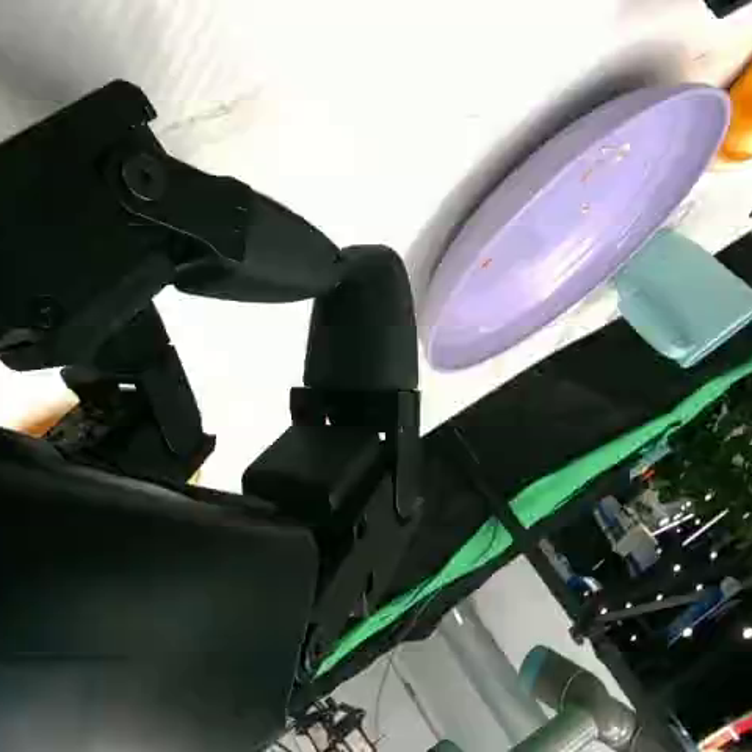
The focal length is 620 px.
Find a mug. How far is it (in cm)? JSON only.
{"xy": [686, 298], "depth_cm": 47.3}
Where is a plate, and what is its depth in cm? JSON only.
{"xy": [582, 218], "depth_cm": 36.6}
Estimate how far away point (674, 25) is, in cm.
25.7
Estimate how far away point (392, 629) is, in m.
1.00
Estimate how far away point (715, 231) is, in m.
0.62
